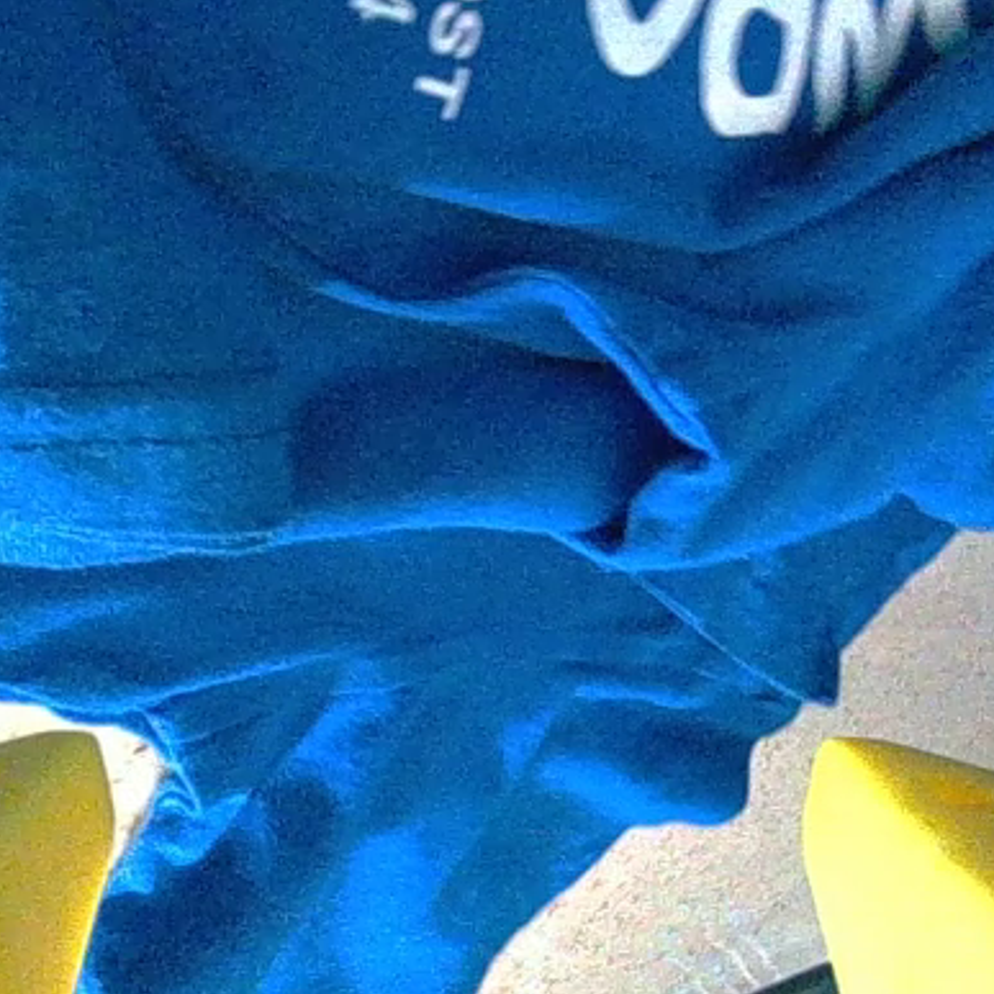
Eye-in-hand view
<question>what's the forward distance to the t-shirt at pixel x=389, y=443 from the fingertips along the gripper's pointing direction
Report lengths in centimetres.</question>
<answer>5.6 cm</answer>
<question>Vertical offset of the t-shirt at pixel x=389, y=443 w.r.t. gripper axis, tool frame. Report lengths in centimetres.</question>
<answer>Up: 0.6 cm</answer>
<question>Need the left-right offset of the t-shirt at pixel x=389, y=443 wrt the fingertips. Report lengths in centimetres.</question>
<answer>Left: 1.0 cm</answer>
